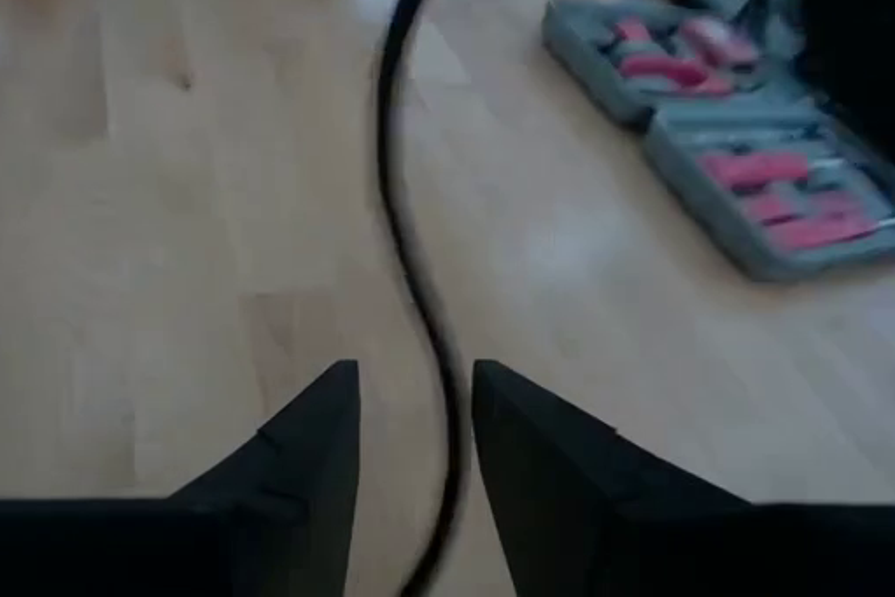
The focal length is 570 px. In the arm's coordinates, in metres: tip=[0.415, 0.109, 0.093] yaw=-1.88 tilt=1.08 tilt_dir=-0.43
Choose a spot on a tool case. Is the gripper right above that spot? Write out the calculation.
Tool case: pixel (801, 202)
Spot straight below the gripper: (333, 531)
Offset right in the picture ≈ 0.280 m
Offset up in the picture ≈ 0.206 m
Picture right, in the arm's axes = (cos(yaw), sin(yaw)) = (cos(-1.88), sin(-1.88)) = (-0.304, -0.953)
Picture up, in the arm's axes = (-sin(yaw), cos(yaw)) = (0.953, -0.304)
Move = offset right × picture right + offset up × picture up = 0.280 × (-0.304, -0.953) + 0.206 × (0.953, -0.304) = (0.111, -0.329) m
New position = tip + move = (0.415, 0.109) + (0.111, -0.329) = (0.526, -0.220) m
Distance to move = √(0.111² + (-0.329)²) = 0.347 m
Lined up (within 0.02 m)? 0.347 ≥ 0.02, so no
